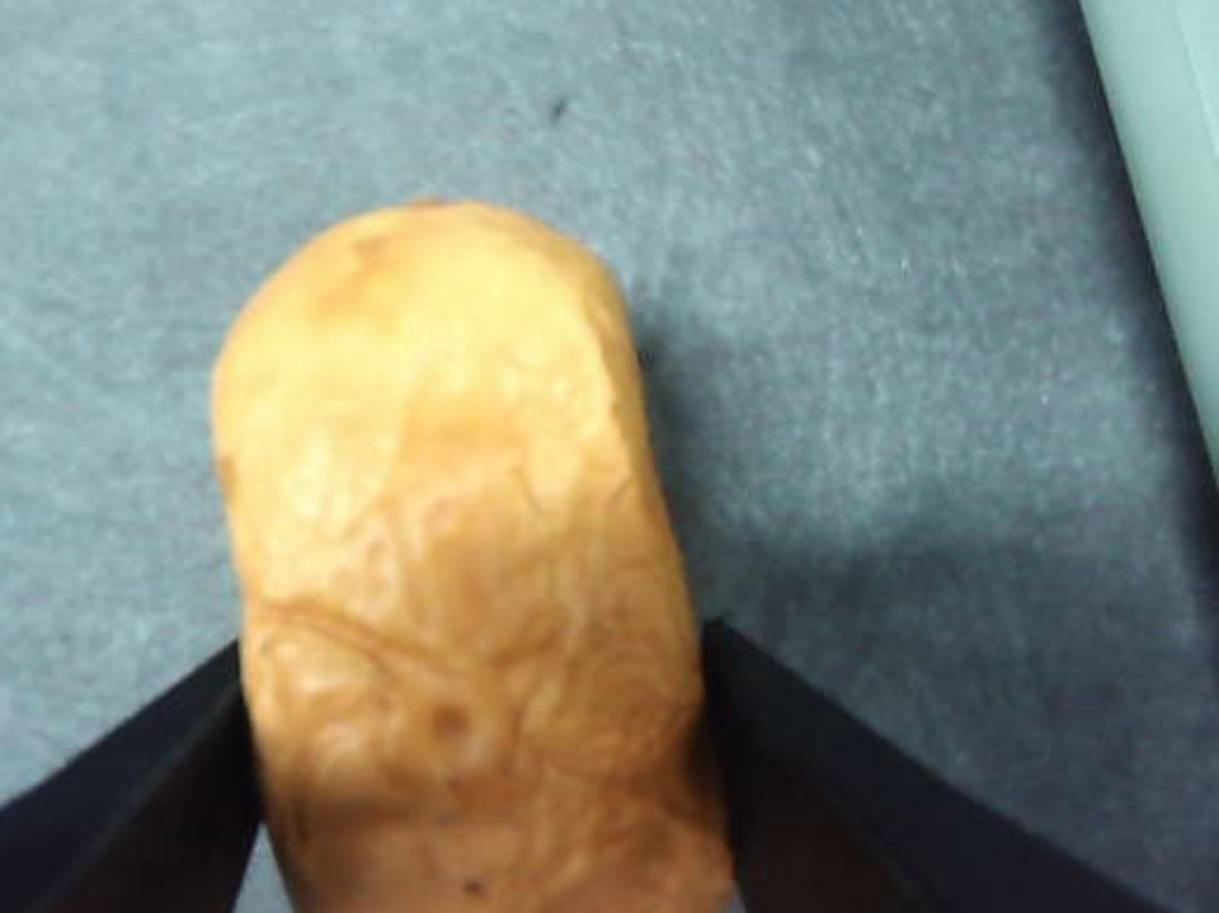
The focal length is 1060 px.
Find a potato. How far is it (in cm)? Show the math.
Pixel: (455, 624)
Edges: (242, 632), (682, 568)
Size in the image = √((682 - 242)² + (632 - 568)²) = 445 px
Physical size ≈ 4.3 cm
Distance = focal length · physical size / size in the image = 1060 · 4.3 / 445 = 10.2 cm
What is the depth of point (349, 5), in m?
0.157
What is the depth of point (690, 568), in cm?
15.0
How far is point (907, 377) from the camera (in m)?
0.154
